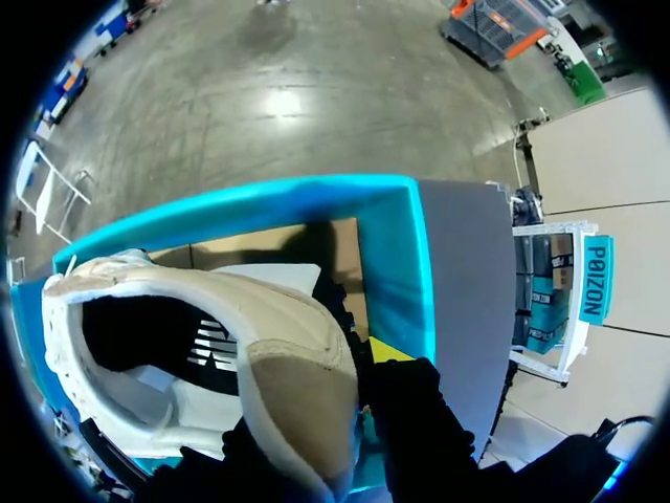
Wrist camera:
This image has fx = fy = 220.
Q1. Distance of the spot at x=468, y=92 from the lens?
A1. About 132.2 centimetres.

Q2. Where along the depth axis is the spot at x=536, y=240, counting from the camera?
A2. About 88.4 centimetres.

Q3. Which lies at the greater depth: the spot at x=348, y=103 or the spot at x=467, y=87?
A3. The spot at x=467, y=87.

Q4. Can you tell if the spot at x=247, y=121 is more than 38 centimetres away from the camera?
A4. Yes.

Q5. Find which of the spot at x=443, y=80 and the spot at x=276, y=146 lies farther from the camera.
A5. The spot at x=443, y=80.

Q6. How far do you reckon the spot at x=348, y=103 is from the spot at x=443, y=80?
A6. About 97.7 centimetres.

